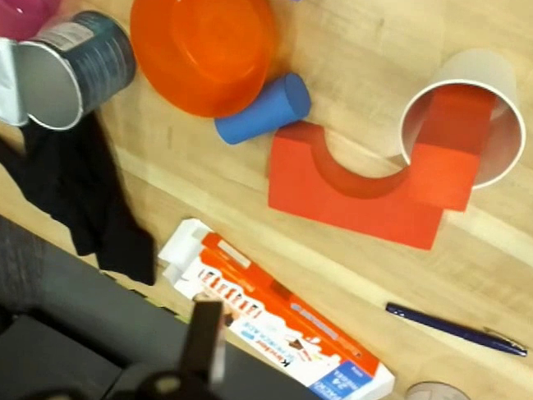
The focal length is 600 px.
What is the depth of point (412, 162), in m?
0.338
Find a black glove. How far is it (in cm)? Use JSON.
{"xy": [81, 202], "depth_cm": 61.3}
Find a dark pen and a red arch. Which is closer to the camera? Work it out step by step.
Dark pen: at (457, 329), depth: about 59.7 cm
Red arch: at (349, 204), depth: about 51.6 cm
Depths: 51.6 < 59.7
Closer: red arch
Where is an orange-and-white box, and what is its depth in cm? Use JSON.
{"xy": [287, 319], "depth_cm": 64.9}
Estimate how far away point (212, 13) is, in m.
0.495
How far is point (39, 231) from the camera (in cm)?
75.1
